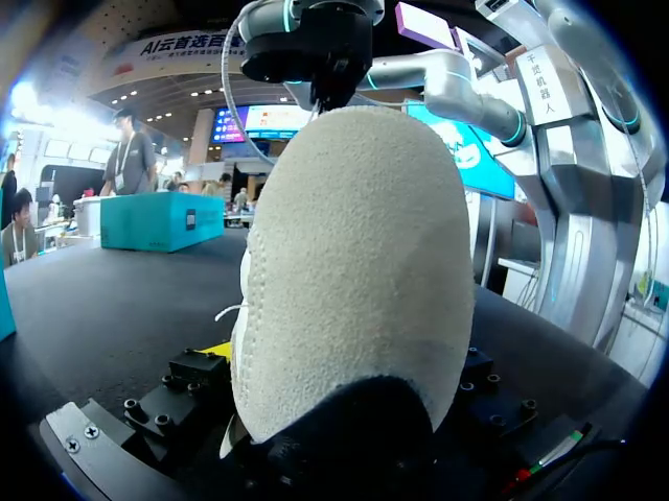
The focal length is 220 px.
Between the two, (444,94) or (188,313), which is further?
(444,94)

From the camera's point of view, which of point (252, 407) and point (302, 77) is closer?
point (252, 407)

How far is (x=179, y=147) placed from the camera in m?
4.70

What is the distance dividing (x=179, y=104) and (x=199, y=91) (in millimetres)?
745

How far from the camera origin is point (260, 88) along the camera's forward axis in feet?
16.30

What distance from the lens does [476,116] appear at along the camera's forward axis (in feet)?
1.18

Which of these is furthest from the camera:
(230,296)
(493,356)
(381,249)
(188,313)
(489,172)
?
(489,172)

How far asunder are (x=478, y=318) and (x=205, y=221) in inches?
27.38

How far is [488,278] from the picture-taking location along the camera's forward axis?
1.67 meters

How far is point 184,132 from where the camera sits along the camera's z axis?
4672 millimetres

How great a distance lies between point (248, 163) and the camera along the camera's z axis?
17.486 feet

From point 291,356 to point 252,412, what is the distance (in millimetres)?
24

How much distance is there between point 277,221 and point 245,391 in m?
0.04

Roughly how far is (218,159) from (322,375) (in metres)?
6.71

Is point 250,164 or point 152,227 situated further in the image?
point 250,164

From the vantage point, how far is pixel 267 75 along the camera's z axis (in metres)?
0.15

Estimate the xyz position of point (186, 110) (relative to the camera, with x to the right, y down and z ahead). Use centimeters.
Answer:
(-438.2, -435.9, 445.2)

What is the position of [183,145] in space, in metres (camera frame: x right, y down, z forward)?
(-4.345, -3.198, 4.765)

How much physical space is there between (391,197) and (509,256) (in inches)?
85.06

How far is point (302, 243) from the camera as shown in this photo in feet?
0.15

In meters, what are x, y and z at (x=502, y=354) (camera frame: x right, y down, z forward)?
(0.155, 0.091, 0.143)

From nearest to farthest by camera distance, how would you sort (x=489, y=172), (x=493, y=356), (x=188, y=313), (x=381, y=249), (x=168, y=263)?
(x=381, y=249) → (x=493, y=356) → (x=188, y=313) → (x=168, y=263) → (x=489, y=172)

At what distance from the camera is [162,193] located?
372 mm
